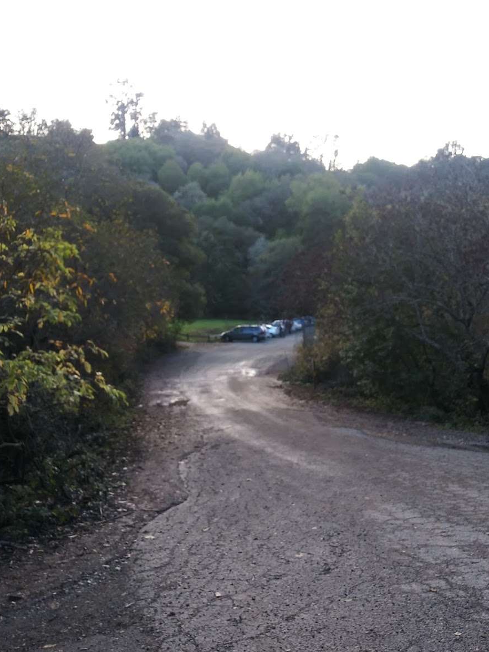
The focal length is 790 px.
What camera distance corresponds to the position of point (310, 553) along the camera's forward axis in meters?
7.58

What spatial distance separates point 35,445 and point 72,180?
18.6 metres

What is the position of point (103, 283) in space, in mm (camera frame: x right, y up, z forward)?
(-3645, 1114, 20428)

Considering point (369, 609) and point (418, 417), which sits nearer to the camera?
point (369, 609)

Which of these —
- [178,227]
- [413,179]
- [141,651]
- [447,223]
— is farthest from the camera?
[178,227]

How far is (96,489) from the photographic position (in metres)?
10.6

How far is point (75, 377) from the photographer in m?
8.81

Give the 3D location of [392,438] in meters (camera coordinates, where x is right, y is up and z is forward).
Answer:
(2.91, -2.20, 15.51)

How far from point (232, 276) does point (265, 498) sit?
202 feet

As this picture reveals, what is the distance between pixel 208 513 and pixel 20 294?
3572mm

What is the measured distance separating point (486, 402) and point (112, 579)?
43.7 feet

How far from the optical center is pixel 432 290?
19.0m

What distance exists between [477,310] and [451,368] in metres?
1.82

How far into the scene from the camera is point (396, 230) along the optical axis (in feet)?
64.7

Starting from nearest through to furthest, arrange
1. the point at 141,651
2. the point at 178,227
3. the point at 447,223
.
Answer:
the point at 141,651, the point at 447,223, the point at 178,227

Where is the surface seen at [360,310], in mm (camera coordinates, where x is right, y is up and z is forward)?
(3036, 400, 20783)

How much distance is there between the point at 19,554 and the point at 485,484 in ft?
20.4

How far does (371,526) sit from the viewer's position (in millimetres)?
8512

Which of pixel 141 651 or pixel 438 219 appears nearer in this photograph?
pixel 141 651

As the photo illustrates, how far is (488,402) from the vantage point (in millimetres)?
18444

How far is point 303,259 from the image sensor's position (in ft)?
104

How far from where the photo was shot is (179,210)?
46.5 m
